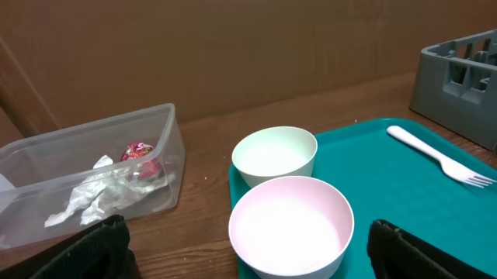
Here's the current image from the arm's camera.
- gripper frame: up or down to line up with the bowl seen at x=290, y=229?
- Down.
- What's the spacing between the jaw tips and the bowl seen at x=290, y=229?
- 19.7 centimetres.
